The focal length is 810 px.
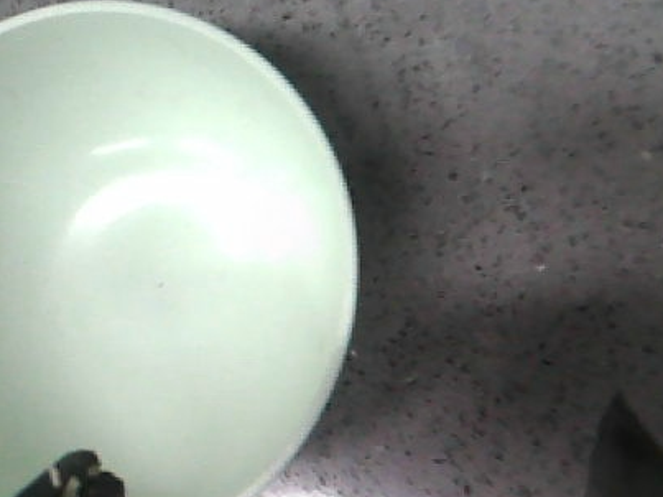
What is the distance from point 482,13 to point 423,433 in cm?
12.6

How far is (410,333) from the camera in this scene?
0.236 m

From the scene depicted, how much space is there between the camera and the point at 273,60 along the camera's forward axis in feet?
0.840

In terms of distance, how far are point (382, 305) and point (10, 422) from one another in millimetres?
112

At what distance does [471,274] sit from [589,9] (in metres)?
0.085

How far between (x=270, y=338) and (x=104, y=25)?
0.096m

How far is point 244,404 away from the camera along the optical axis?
0.231 metres

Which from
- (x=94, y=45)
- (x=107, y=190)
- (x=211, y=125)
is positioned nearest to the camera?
(x=94, y=45)

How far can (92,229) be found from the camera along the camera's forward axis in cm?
25.9

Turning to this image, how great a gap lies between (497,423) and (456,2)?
126mm

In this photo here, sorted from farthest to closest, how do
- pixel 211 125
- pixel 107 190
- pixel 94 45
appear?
pixel 107 190 > pixel 211 125 > pixel 94 45

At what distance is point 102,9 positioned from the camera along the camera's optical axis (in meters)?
0.208

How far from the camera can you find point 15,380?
0.794 feet

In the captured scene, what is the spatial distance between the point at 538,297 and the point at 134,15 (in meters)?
0.133

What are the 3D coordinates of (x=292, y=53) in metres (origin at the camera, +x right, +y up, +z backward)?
(-0.012, 0.061, -0.255)

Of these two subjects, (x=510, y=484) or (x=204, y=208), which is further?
(x=204, y=208)

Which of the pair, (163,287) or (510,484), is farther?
(163,287)

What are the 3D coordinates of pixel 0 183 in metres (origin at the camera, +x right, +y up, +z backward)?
(-0.097, 0.019, -0.240)

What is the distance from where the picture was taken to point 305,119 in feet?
0.627

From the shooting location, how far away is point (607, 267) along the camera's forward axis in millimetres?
229

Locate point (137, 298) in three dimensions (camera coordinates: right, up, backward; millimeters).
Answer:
(-61, -16, -253)

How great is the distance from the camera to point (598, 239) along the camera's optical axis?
0.231m
